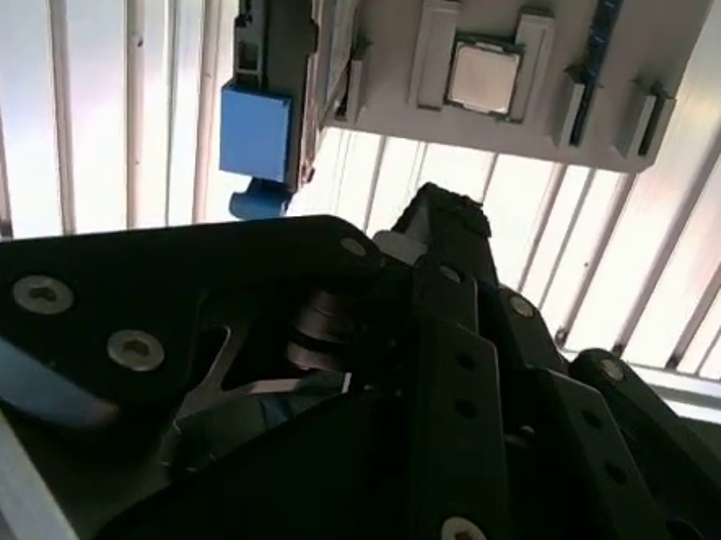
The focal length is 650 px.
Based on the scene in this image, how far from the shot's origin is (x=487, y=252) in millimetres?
151

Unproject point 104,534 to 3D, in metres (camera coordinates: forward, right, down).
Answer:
(0.062, -0.024, 0.025)

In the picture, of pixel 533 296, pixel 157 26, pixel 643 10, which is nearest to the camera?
pixel 643 10

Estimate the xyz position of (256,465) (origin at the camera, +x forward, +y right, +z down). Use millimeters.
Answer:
(74, -12, 22)

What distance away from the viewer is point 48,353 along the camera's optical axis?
7.1cm

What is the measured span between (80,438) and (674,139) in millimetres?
349

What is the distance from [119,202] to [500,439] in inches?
14.19

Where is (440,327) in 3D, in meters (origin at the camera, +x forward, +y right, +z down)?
(0.101, 0.013, 0.009)

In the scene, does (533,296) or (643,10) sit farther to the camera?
(533,296)

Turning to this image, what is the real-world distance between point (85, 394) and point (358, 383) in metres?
0.053

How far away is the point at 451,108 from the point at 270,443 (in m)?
0.285

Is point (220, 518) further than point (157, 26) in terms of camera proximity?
No

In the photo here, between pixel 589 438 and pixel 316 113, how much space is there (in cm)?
15.4

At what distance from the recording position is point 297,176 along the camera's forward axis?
0.205 m

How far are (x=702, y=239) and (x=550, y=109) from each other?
130 mm

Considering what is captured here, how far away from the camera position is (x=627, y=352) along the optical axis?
1.366ft

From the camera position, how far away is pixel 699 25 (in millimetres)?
305

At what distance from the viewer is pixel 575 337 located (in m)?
0.417

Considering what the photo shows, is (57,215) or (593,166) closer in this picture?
(593,166)

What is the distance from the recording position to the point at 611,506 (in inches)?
3.10

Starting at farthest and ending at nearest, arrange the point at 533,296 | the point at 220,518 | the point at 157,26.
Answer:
the point at 533,296 > the point at 157,26 > the point at 220,518

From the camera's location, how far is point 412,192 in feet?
1.230

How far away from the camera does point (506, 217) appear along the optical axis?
376 mm
